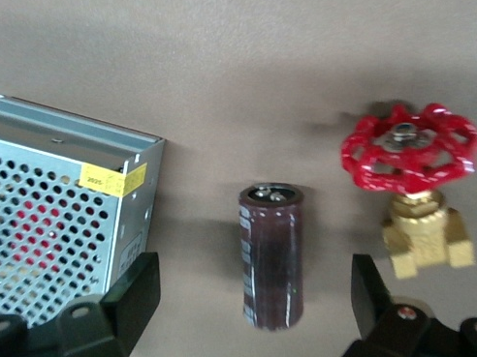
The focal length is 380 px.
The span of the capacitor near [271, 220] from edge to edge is 0.028 m.
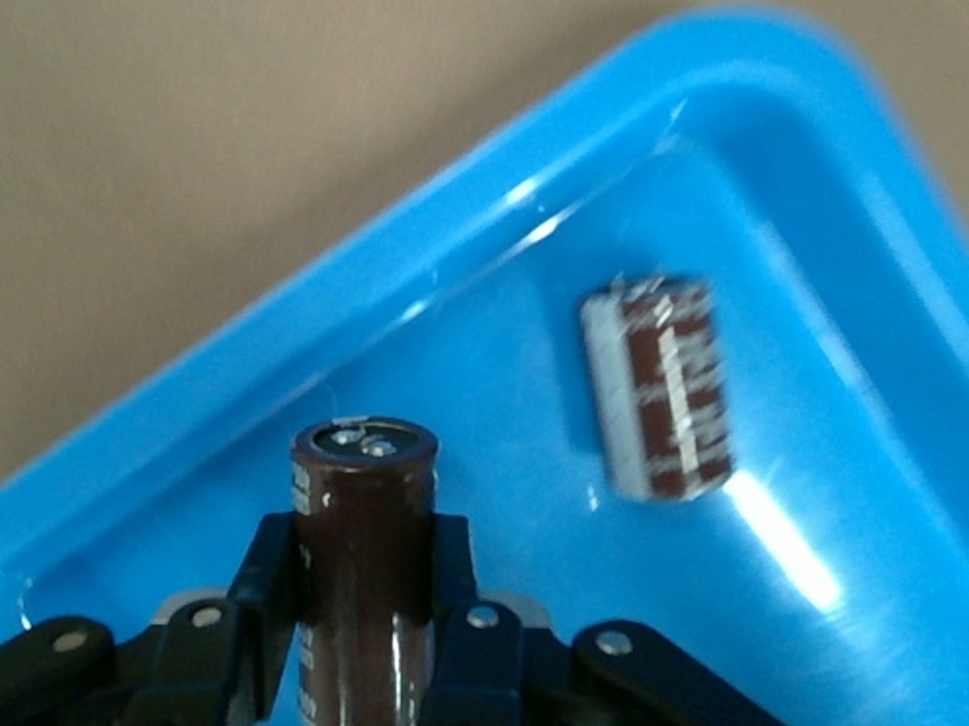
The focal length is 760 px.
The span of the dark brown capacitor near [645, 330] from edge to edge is 0.026 m.
